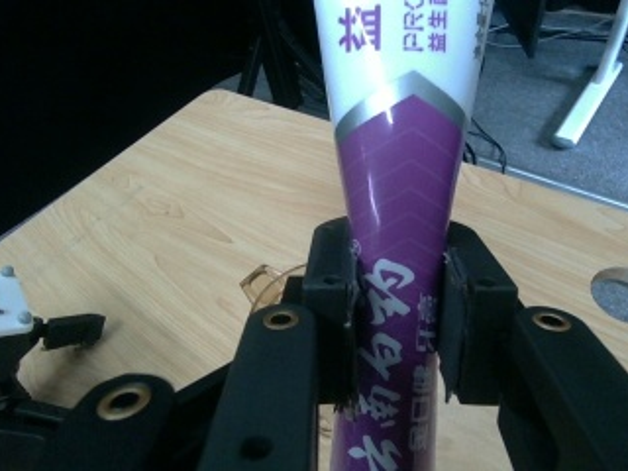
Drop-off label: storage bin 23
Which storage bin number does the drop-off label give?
Storage bin 23

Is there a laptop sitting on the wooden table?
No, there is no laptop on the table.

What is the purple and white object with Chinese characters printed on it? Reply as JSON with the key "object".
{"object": "tube"}

Is the spot at pixel (287, 207) further away from the camera than the tube at (401, 185)? True or false?
true

Identify whichever of the spot at pixel (89, 24) and the spot at pixel (574, 271) lies farther from the camera. Reply in plain English.
That would be the spot at pixel (89, 24).

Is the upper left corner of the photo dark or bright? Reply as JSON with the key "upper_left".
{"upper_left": "dark"}

